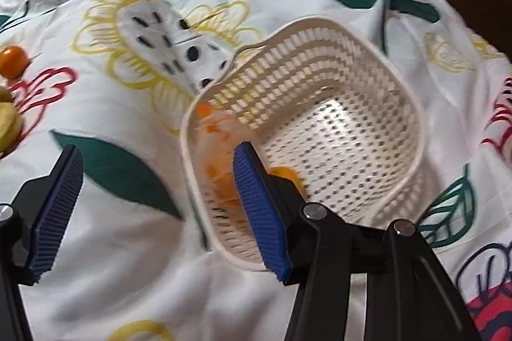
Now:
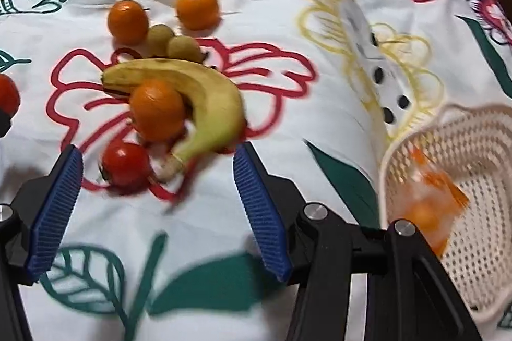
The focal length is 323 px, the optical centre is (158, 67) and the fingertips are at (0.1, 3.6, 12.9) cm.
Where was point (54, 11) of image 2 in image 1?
out of view
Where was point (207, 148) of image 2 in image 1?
out of view
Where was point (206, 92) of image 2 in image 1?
out of view
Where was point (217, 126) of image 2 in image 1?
out of view
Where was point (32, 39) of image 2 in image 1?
out of view
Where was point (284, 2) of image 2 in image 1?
[68, 30]
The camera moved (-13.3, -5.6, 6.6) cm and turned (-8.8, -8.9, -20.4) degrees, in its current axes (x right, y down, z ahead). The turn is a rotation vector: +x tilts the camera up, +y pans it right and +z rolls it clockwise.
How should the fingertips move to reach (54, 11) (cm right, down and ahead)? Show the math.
Match in image 1: out of view, so can't triangulate
Depth ≈ 33.9 cm
Right of the camera ≈ -11.5 cm
Down from the camera ≈ -6.2 cm
Offset = (right, down, depth) − fingertips = (-11.5, -6.2, 33.9) − (0.1, 3.6, 12.9) = (-11.6, -9.8, 21.0) cm
Between the fingers? no
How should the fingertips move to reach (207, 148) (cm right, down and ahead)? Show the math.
Match in image 1: out of view, so can't triangulate
Depth ≈ 17.5 cm
Right of the camera ≈ 2.8 cm
Down from the camera ≈ 4.6 cm
Offset = (right, down, depth) − fingertips = (2.8, 4.6, 17.5) − (0.1, 3.6, 12.9) = (2.7, 1.0, 4.6) cm
Between the fingers? no
